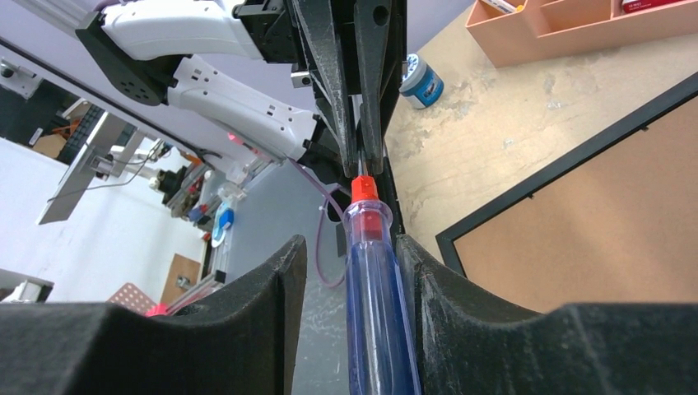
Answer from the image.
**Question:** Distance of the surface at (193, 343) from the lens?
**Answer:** Around 0.047 m

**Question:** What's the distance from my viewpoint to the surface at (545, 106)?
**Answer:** Around 0.448 m

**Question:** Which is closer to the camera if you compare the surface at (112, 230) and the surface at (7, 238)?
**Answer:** The surface at (7, 238)

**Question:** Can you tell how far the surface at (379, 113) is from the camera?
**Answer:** Around 0.192 m

